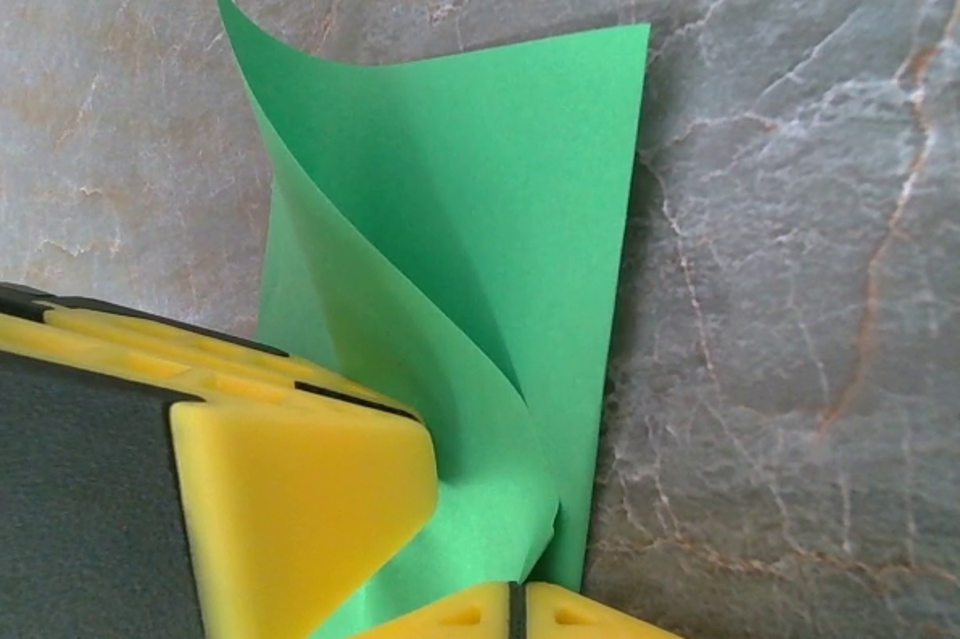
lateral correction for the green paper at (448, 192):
left by 1.1cm
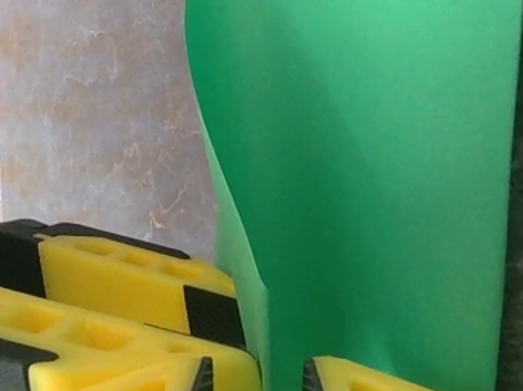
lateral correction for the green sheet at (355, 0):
right by 1.6cm
